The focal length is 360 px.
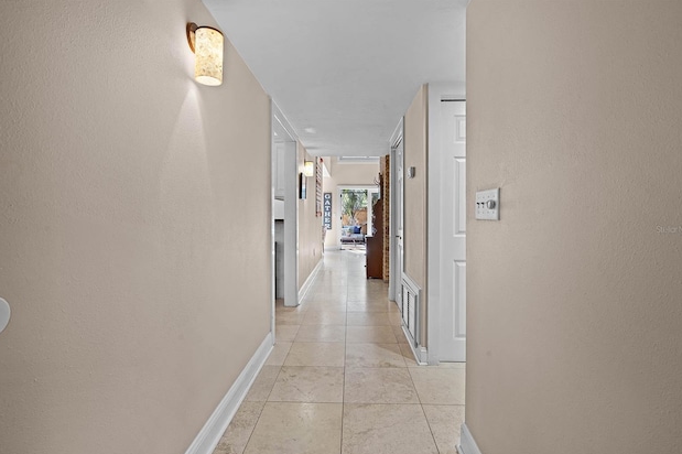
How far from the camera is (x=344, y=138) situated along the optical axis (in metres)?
4.51

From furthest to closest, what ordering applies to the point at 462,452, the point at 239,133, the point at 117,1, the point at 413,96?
the point at 413,96 → the point at 239,133 → the point at 462,452 → the point at 117,1

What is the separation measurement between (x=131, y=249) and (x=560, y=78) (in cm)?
129

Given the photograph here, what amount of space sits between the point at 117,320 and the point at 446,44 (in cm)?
206

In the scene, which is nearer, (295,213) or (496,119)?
(496,119)

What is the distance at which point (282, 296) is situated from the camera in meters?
4.69

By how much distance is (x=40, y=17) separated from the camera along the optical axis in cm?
80

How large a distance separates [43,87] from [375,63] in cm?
185

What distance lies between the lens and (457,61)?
2.23m

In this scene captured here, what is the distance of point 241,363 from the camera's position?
2207mm

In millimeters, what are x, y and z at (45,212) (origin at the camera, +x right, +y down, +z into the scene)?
(-667, -34, 807)

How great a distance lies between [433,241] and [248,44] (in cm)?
178

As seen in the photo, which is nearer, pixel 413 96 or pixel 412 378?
pixel 412 378

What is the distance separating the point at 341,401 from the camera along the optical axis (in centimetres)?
210

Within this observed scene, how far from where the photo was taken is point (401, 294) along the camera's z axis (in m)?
3.70

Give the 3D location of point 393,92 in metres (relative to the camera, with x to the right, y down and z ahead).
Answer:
(0.41, -1.05, 2.77)

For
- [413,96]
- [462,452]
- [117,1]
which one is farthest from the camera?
[413,96]

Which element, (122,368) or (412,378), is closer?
(122,368)

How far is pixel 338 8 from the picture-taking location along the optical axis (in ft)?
5.48

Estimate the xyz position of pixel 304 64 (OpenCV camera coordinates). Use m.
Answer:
(-0.23, -1.04, 2.29)

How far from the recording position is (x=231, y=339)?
2030mm

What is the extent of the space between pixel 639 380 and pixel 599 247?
26 cm

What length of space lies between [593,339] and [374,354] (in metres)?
2.23
